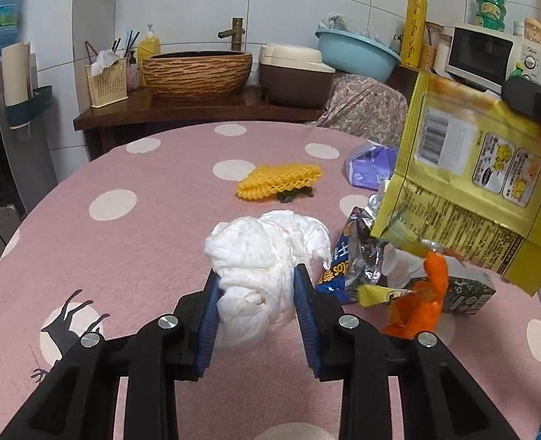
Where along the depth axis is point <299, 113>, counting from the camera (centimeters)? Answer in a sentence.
Measured from the camera, point <299, 113> is 75.0 cm away.

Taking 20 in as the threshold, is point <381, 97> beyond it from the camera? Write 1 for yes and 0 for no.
1

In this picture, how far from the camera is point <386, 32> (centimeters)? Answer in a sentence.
Measured from the camera, point <386, 32> is 101.1 cm away.

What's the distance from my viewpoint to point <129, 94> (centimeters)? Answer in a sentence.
Relative to the camera, point <129, 94> sits at a depth of 82.0 cm.

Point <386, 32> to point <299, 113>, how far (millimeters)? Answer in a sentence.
A string stretched from point <386, 32> to point <299, 113> would measure 853 mm.

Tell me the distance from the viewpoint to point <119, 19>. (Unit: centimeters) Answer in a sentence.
In this image, the depth of point <119, 19> is roughly 75.4 cm.

